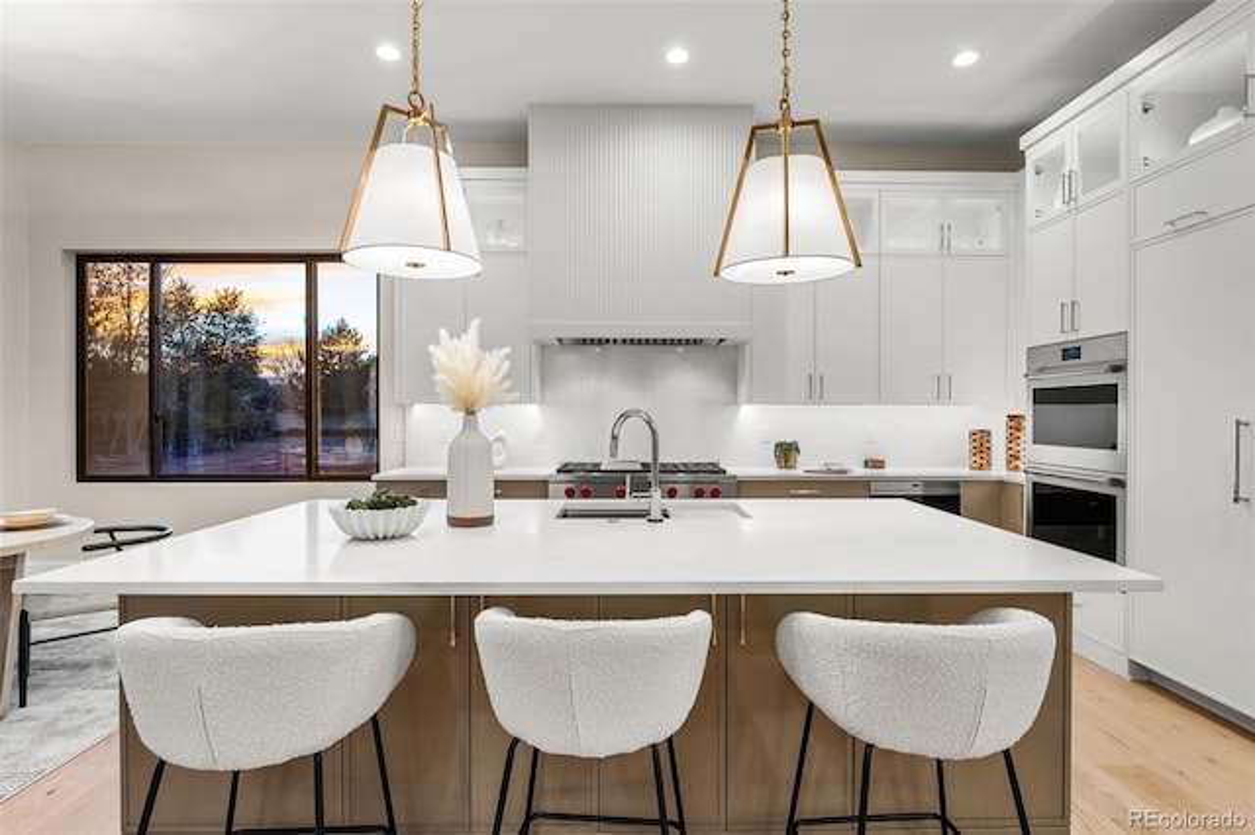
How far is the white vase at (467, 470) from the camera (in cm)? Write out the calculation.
Endpoints: (470, 412), (470, 527)
Real size ≈ 35.0 cm
Size in the image = 527 − 412 = 115 px
Focal length ≈ 710 px
Distance = focal length × real size / size in the image = 710 × 35.0 / 115 = 216.1 cm
